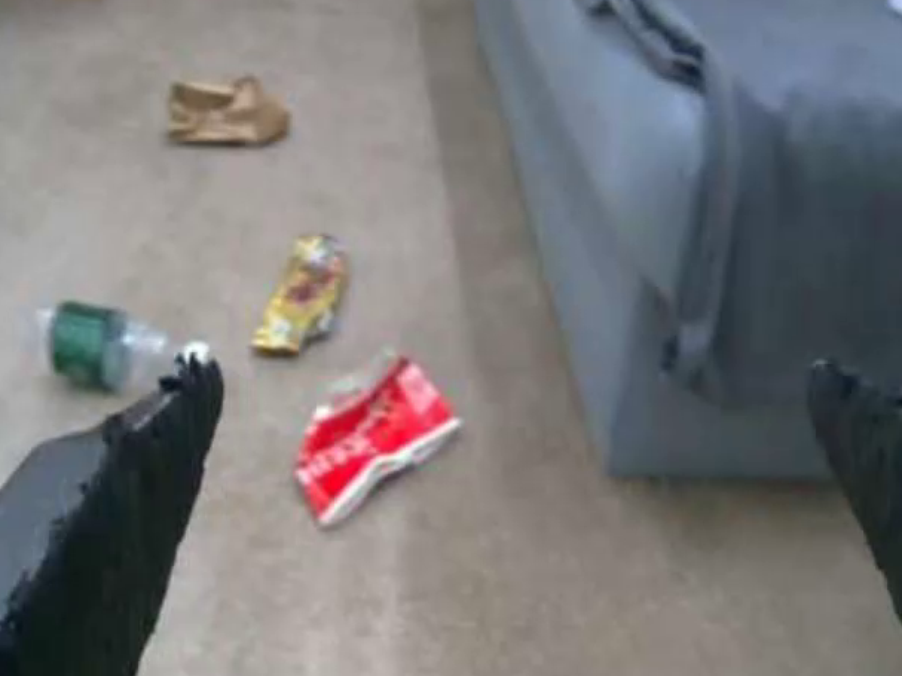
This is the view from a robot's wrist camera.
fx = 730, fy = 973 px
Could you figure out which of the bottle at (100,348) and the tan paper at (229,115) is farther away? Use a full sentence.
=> Given the bottle at (100,348) and the tan paper at (229,115), the farther one from the lens is the tan paper.
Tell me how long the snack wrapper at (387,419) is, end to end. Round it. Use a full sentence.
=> Judging from the image, the snack wrapper at (387,419) is about 16cm long.
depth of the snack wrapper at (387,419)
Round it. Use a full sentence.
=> The z-distance from the camera to the snack wrapper at (387,419) is 71cm.
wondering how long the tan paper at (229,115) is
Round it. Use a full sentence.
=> The longest visible dimension of the tan paper at (229,115) is 18cm.
